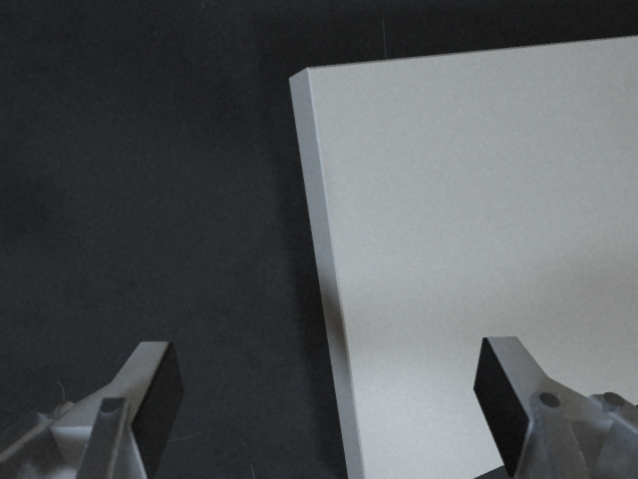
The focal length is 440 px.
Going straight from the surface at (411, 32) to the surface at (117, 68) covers 12.5 centimetres.
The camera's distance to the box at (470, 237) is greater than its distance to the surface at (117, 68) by 3.6 centimetres.
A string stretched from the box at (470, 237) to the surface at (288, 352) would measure 9.9 centimetres.
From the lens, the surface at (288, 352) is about 20.5 centimetres away.
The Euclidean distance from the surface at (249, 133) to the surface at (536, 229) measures 14.1 centimetres.
